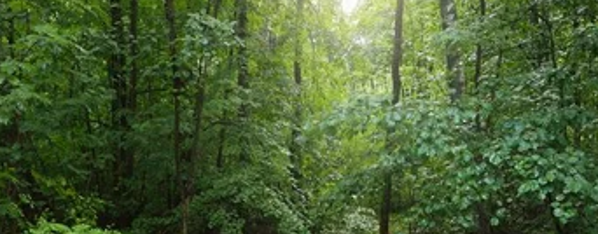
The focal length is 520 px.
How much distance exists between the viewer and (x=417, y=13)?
16.3 m

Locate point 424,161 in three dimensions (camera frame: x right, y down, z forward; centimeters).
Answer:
(156, 56, 635)

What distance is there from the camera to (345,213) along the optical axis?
8432mm

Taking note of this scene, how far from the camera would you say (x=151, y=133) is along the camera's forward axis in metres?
7.13

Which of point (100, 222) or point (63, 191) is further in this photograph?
point (100, 222)

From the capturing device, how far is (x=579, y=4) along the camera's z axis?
589cm

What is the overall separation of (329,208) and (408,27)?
10467mm

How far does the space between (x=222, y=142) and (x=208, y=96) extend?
0.74 meters

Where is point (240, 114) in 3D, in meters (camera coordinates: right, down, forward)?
(-0.91, -0.04, 8.17)

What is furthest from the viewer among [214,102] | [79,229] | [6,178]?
[214,102]

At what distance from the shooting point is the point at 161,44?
7.27 m

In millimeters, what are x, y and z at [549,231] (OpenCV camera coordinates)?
(3534, 1612, 7067)

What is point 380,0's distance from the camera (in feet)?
55.2

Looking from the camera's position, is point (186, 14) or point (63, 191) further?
point (186, 14)

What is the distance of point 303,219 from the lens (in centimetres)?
776

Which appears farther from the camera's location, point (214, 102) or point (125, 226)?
point (125, 226)

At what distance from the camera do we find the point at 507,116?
19.9ft

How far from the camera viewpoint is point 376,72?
16.4 m

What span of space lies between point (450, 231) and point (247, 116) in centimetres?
351

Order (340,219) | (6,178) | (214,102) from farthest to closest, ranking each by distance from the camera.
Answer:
(340,219)
(214,102)
(6,178)

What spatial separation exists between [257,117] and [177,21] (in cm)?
189

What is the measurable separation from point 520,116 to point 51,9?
19.1 ft

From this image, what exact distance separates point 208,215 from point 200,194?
53 cm
